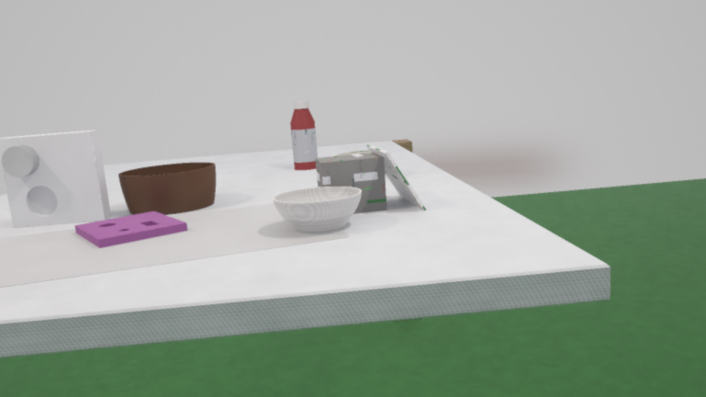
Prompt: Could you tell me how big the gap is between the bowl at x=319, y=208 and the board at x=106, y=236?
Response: 11.1 cm.

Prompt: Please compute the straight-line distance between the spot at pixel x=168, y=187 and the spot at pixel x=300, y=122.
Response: 38.9 cm.

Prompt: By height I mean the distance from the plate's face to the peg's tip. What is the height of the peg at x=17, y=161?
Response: 1.9 cm.

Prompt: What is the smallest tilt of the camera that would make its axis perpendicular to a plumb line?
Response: 10°.

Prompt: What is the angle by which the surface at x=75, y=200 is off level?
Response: 90°.

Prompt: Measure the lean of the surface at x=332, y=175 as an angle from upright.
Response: 0°.

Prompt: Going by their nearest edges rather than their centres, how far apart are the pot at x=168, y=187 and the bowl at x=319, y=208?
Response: 18.3 cm.

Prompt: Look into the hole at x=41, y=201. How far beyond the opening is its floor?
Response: 0.9 cm.

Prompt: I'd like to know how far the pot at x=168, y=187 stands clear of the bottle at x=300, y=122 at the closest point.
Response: 26.9 cm.

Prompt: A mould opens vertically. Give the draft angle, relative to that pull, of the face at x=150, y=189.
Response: 6°.

